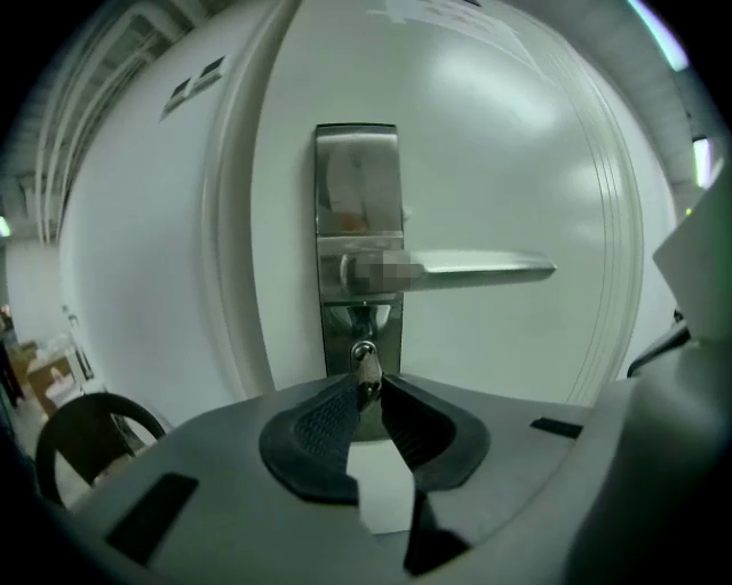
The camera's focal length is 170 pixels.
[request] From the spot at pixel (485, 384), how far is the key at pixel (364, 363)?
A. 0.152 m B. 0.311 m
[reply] A
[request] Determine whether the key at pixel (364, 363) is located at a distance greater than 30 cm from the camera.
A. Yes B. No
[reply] B
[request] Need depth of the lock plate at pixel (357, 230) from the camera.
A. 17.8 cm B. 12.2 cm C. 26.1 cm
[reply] B
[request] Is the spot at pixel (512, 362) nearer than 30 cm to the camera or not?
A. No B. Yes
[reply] B
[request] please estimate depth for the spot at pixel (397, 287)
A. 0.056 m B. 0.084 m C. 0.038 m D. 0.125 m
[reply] B
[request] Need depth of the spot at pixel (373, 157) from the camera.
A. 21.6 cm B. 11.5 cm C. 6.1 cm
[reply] B
